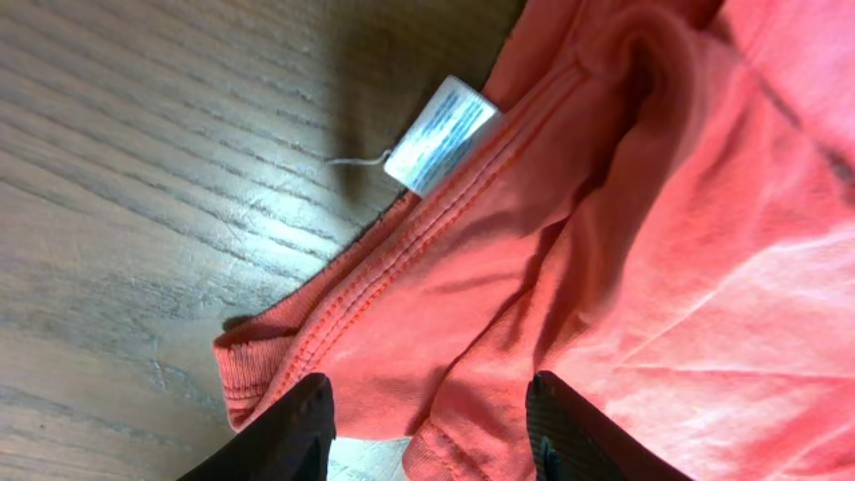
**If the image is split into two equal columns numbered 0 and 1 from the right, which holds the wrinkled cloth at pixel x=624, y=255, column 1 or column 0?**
column 0

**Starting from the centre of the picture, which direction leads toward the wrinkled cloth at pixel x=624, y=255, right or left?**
right

